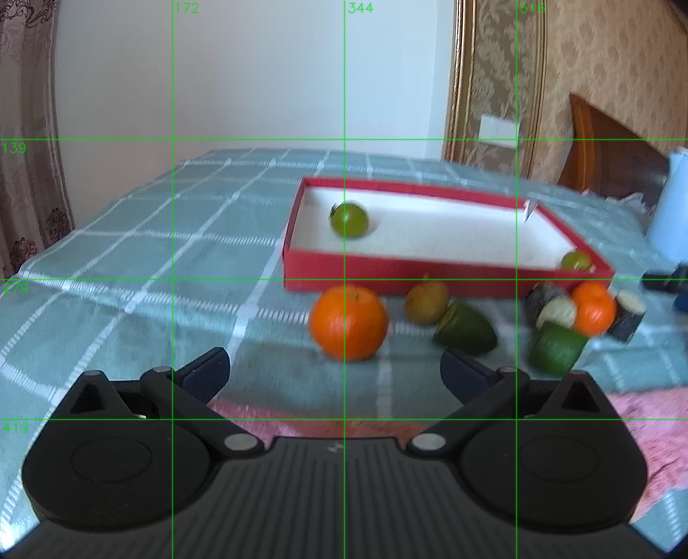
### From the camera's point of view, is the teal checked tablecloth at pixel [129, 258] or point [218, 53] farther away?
point [218, 53]

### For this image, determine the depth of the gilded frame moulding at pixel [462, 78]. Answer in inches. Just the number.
30.4

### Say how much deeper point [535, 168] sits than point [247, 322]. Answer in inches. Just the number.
33.6

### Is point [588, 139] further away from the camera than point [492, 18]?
Yes

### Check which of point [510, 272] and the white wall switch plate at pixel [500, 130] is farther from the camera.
white wall switch plate at pixel [500, 130]

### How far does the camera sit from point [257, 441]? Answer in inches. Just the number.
2.4

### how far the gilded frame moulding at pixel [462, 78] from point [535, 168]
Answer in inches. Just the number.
21.0

